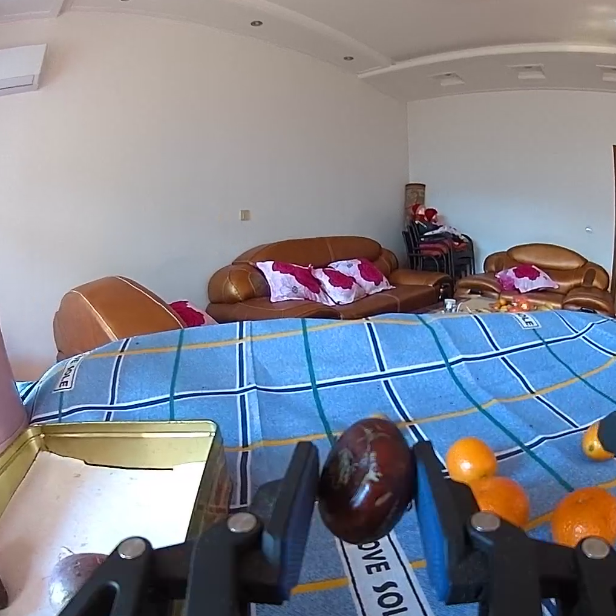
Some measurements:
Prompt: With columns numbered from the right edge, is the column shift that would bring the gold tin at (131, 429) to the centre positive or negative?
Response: Negative.

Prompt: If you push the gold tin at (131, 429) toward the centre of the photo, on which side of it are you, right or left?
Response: Left.

